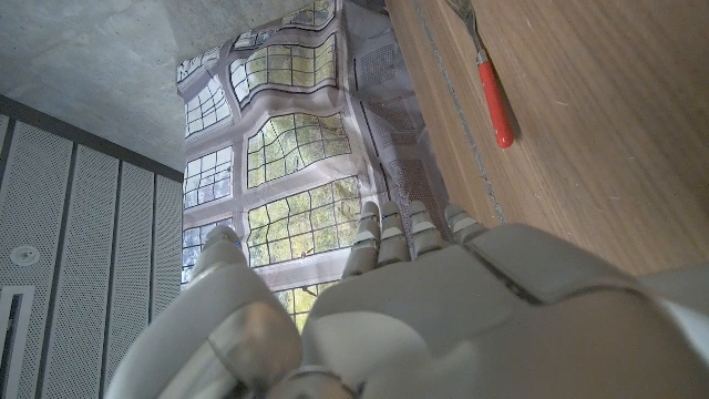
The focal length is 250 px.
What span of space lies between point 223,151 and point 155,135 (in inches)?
35.84

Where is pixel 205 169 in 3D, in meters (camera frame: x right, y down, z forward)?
(-0.484, -0.115, 0.832)

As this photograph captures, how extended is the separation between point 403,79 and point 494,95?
55.8cm

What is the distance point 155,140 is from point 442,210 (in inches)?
63.91

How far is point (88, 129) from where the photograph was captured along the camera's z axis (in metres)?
1.263

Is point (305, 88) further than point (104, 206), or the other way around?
point (104, 206)

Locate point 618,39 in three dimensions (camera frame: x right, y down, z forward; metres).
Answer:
(0.142, -0.080, 0.130)

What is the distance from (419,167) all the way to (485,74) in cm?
38.7

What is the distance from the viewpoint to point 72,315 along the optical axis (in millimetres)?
1044

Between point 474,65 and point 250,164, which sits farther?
point 250,164

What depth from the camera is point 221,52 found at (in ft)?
2.978

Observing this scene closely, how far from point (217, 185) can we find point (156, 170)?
1.116 meters

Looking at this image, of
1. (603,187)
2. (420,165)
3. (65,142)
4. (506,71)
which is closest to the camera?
(603,187)

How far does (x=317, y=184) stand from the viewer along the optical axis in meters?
0.650

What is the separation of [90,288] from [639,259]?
66.57 inches

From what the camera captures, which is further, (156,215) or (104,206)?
(156,215)

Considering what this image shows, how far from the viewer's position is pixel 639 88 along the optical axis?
0.126m

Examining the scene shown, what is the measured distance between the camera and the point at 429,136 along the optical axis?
2.199ft

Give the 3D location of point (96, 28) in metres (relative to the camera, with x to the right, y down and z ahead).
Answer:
(-0.895, -0.580, 0.876)

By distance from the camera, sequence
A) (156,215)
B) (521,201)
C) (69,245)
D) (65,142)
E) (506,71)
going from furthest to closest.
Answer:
(156,215) > (65,142) > (69,245) > (521,201) > (506,71)

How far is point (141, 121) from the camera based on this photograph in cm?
128.7

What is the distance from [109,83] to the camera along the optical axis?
3.504 feet

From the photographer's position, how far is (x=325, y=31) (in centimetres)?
81.9
